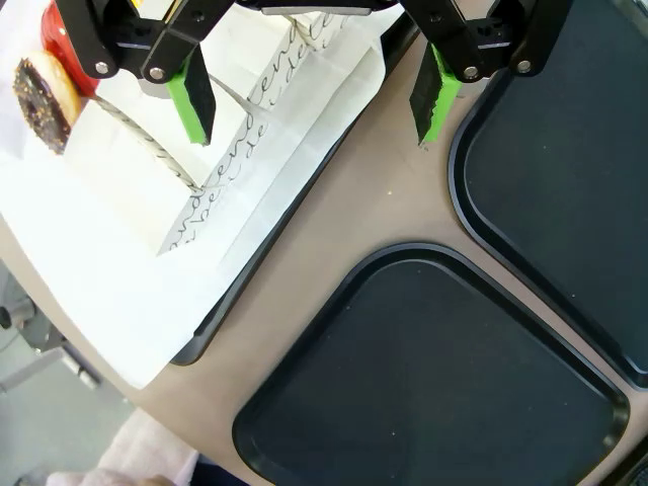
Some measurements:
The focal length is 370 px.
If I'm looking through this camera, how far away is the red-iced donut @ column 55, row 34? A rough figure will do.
0.19 m.

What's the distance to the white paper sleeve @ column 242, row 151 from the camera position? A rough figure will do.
0.23 m.

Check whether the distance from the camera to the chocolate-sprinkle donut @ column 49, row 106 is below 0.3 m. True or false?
True.

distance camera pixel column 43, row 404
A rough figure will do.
1.10 m.

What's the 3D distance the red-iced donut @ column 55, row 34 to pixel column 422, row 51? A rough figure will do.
0.27 m.

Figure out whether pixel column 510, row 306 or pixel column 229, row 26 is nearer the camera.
Pixel column 229, row 26.

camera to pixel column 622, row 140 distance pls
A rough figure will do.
0.22 m.

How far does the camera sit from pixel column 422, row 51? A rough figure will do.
0.23 m.

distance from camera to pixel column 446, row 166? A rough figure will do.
0.24 m.

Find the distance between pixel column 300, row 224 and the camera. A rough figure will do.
0.26 m.

